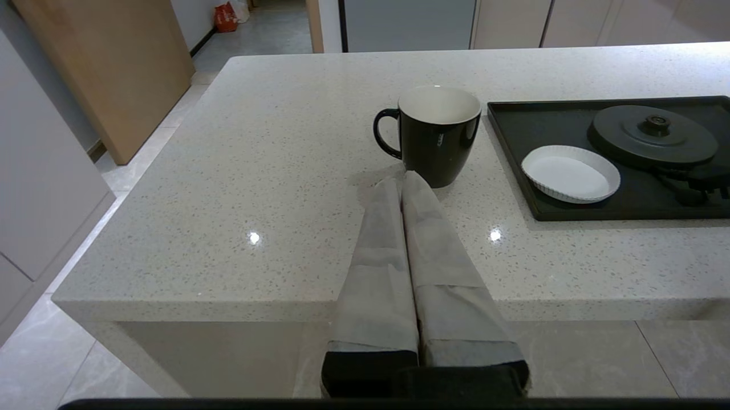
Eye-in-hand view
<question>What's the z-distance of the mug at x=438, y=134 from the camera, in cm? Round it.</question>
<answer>The depth is 38 centimetres.</answer>
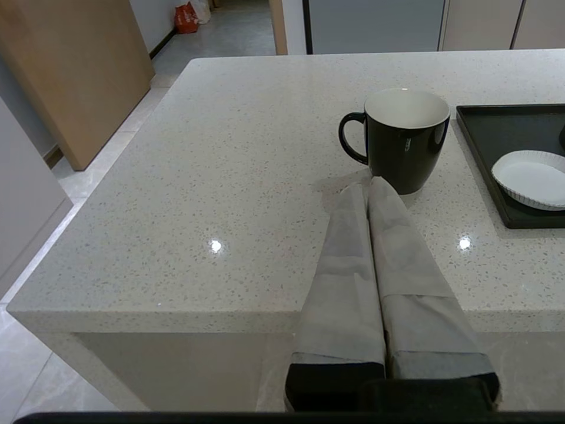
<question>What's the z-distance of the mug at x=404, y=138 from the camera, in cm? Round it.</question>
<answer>The depth is 38 centimetres.</answer>
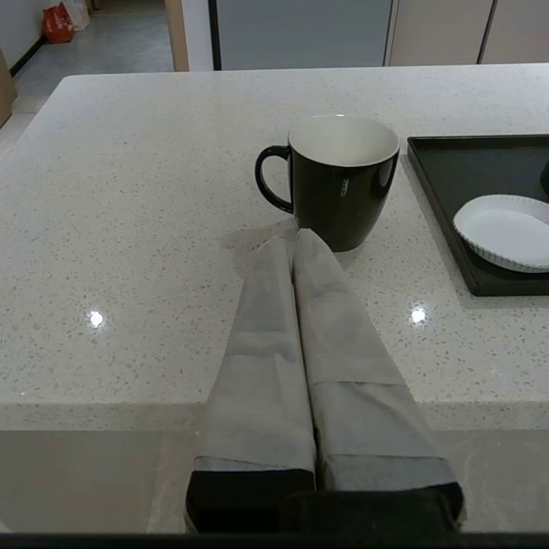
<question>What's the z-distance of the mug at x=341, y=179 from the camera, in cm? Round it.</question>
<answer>The depth is 38 centimetres.</answer>
